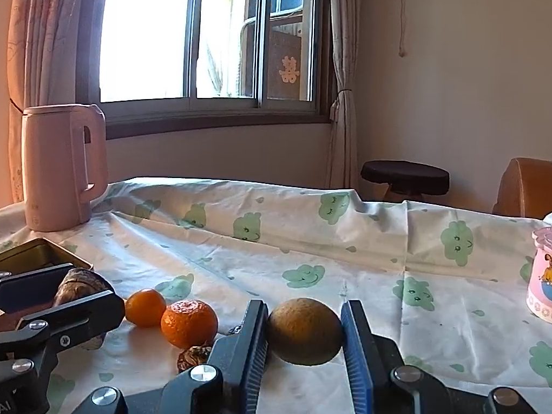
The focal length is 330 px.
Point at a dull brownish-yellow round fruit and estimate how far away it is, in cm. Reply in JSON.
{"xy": [304, 331], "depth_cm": 10.4}
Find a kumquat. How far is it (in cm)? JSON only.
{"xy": [144, 307], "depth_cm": 26.2}
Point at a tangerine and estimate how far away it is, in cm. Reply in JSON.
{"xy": [188, 323], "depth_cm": 23.4}
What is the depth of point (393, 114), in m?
2.43
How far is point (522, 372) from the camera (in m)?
0.21
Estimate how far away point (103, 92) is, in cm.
116.1
